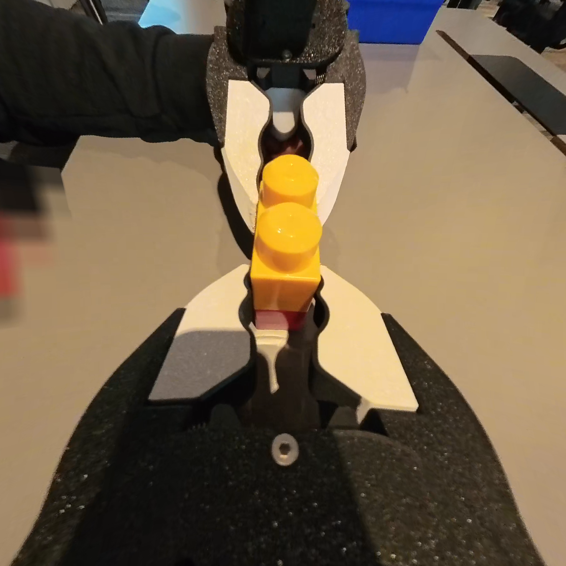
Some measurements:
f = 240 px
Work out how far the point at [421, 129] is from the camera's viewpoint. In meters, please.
About 0.310m
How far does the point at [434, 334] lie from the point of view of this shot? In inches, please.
About 7.0in
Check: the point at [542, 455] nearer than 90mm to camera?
No
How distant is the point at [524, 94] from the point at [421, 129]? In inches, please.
About 9.3in
